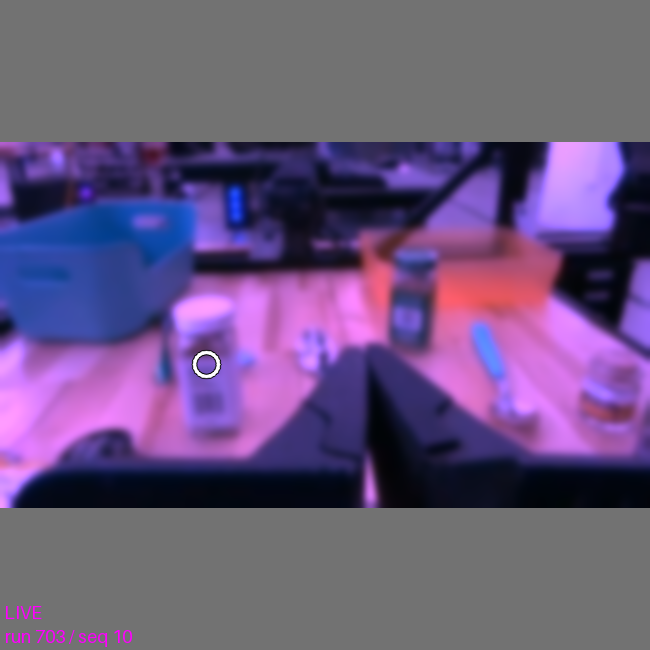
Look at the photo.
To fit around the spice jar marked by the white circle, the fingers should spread 0.045 metres.
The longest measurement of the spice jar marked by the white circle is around 0.111 metres.
